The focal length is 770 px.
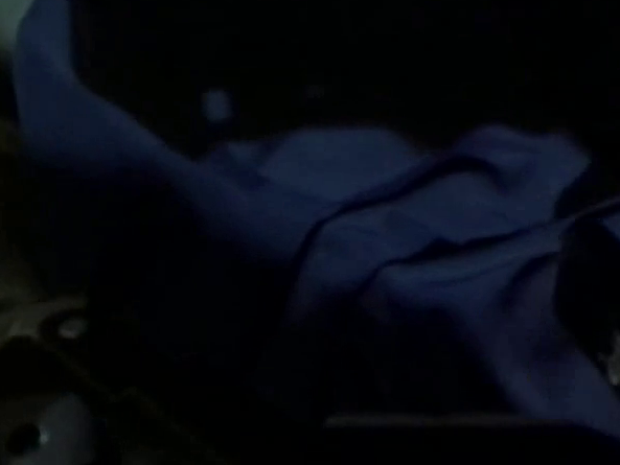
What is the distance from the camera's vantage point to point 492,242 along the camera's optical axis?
0.20 m

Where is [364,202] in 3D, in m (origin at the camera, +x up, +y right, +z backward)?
(0.008, 0.014, -0.202)

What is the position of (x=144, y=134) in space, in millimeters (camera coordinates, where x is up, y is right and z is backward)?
(25, -42, -189)

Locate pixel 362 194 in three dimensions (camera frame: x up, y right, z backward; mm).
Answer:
(10, 13, -201)

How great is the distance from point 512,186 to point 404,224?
0.092 ft

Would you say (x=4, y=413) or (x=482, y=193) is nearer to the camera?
(x=4, y=413)

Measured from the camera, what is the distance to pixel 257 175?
197mm

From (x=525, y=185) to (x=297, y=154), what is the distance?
0.187ft

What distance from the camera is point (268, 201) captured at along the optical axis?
0.20 m

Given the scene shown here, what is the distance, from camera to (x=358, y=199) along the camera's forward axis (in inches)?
7.93

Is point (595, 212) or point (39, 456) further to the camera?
point (595, 212)

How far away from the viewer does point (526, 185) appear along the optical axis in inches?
7.85

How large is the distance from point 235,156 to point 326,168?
0.92 inches

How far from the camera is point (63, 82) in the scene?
180mm

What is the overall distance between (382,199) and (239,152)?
0.127 feet

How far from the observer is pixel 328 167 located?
196mm

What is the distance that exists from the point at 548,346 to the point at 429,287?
32 millimetres

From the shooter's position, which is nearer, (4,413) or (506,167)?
(4,413)

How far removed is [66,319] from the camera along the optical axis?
115 mm

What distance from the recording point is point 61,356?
10.8 cm

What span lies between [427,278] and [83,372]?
0.12 metres
